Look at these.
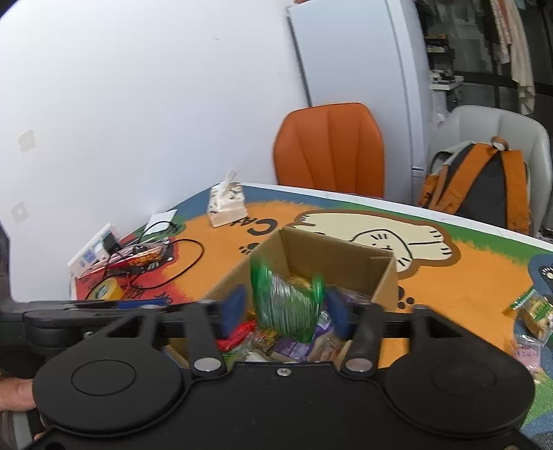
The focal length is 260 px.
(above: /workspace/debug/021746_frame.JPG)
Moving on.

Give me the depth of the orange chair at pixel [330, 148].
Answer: 1.062m
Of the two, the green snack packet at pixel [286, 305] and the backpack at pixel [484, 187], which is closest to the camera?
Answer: the green snack packet
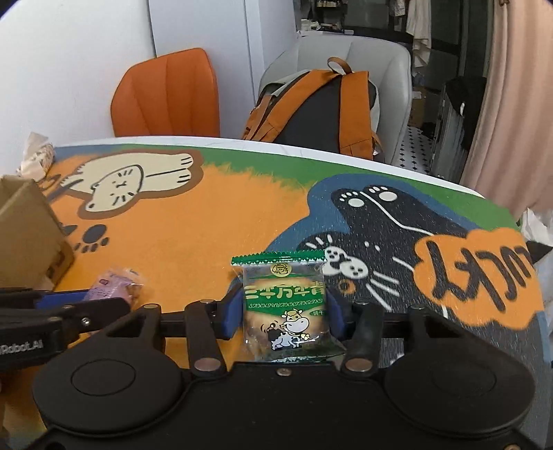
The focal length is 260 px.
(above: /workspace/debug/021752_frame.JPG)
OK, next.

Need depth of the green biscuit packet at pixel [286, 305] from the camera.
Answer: 0.128m
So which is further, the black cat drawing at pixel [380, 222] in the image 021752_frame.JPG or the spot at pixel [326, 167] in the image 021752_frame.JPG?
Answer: the spot at pixel [326, 167] in the image 021752_frame.JPG
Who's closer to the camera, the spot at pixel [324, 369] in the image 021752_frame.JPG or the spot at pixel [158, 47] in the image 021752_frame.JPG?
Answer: the spot at pixel [324, 369] in the image 021752_frame.JPG
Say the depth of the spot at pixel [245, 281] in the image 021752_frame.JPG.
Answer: 0.137m
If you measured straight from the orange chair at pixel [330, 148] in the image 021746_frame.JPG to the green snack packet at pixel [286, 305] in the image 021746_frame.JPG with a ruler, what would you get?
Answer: 1.027m
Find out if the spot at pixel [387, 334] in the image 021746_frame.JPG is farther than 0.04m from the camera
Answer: yes
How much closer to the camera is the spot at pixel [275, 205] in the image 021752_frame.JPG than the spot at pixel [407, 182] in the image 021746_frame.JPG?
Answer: 0.796m
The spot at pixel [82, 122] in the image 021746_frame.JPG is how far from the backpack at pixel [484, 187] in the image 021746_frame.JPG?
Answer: 1.144m
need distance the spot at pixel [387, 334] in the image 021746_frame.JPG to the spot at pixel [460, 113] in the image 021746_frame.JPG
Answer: 0.920m
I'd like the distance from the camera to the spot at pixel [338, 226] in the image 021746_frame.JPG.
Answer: 0.489m
